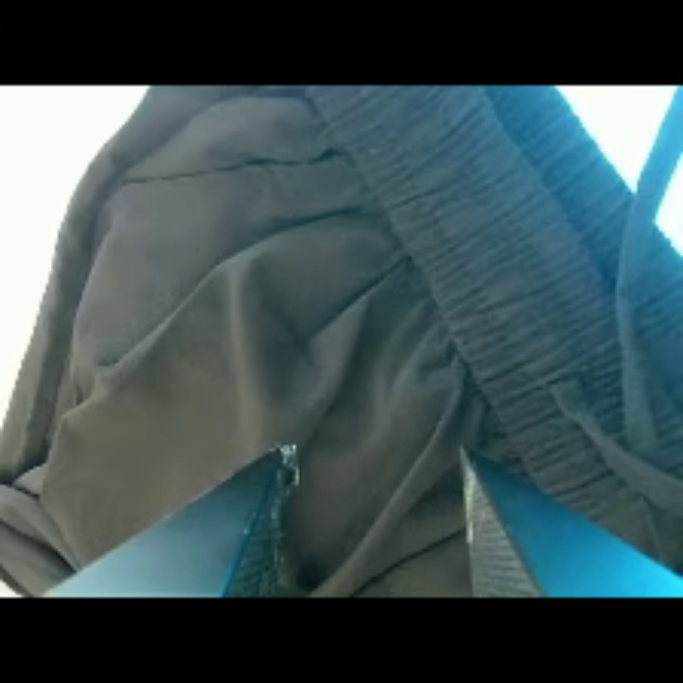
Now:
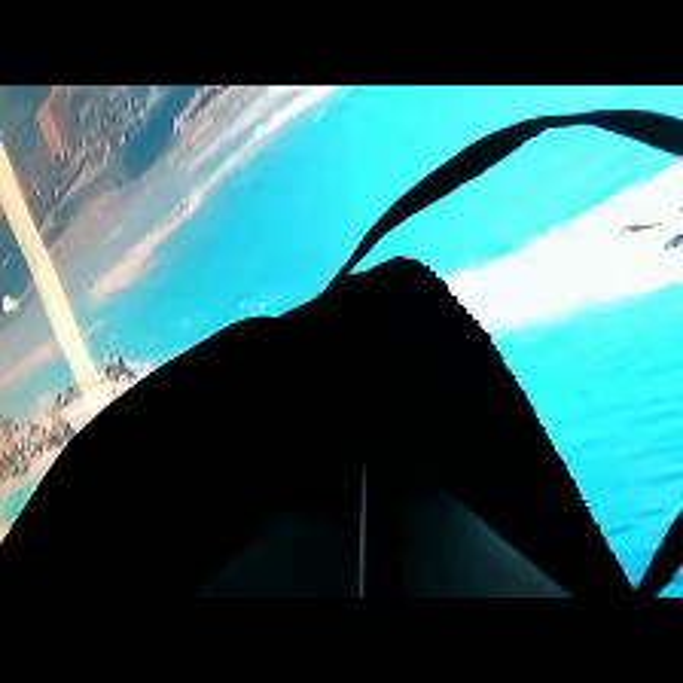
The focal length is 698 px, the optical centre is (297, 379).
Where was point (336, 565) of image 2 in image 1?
on the gripper
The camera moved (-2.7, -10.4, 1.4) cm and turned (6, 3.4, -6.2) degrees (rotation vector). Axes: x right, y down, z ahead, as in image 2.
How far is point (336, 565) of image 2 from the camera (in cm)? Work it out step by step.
Same point in image 1: it moves with the camera, so can't triangulate
Estimated depth ≈ 10.8 cm
